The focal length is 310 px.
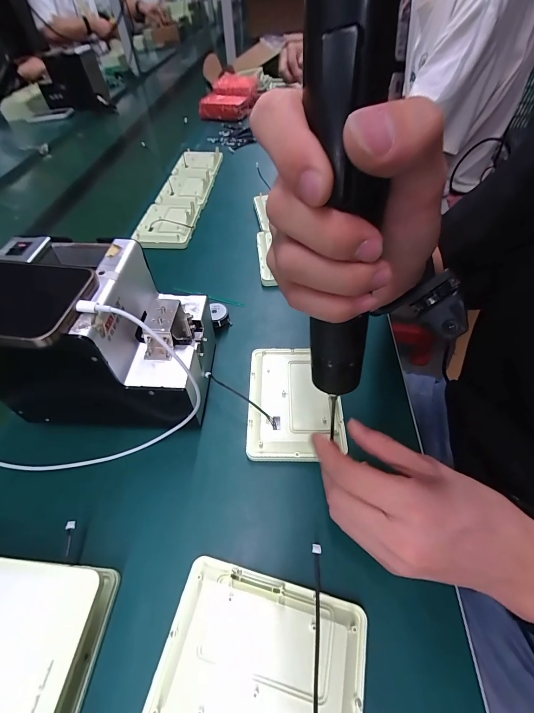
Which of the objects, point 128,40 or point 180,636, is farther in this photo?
point 128,40

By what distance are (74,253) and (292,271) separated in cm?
25.6

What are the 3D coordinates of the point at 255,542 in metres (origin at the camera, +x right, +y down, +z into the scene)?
(-0.010, 0.160, 0.269)

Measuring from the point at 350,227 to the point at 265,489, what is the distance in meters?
0.25

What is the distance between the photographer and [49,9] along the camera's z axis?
1.61m

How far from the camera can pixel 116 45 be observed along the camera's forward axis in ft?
5.53

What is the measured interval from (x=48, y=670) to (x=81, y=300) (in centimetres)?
23.5

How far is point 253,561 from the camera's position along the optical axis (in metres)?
0.26

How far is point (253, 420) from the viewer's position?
0.32 metres

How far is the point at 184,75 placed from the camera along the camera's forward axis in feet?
4.84

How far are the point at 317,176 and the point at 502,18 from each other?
781 mm

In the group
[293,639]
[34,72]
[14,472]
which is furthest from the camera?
[34,72]

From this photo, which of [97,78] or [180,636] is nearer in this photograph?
[180,636]

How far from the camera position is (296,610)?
22.3cm

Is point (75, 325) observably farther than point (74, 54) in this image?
No

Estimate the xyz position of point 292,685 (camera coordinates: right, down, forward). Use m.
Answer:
(0.016, 0.211, 0.199)

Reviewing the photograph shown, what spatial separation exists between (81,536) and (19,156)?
4.080ft

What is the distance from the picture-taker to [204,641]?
0.700 ft

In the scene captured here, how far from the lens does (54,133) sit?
3.630 ft

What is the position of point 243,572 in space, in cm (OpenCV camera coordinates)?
(-1.8, 16.9, 24.3)

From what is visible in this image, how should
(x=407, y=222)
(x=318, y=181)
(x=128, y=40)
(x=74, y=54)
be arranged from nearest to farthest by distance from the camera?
(x=318, y=181)
(x=407, y=222)
(x=74, y=54)
(x=128, y=40)

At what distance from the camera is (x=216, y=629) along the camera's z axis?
0.22 metres

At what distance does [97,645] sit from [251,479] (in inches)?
6.25
